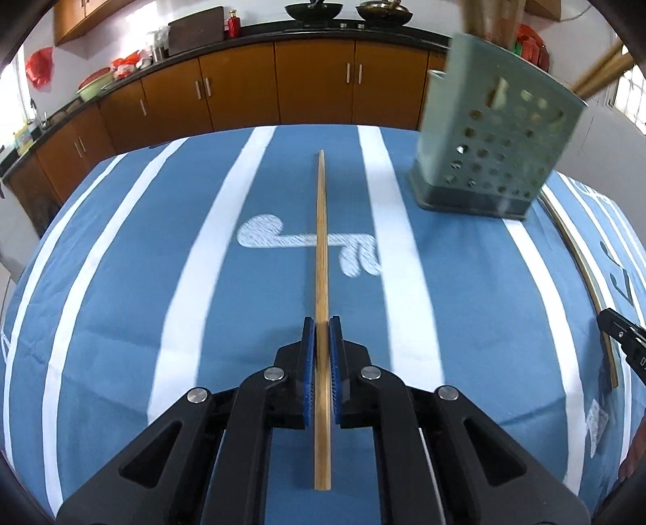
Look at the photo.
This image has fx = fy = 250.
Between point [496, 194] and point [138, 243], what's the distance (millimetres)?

They're about 308 millimetres apart.

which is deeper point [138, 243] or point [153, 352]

Point [138, 243], I'd say.

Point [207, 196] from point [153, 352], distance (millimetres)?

Just about 141 millimetres.

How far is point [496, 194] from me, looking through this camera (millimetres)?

Depth: 171 millimetres.

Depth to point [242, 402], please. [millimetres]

Around 61 millimetres.

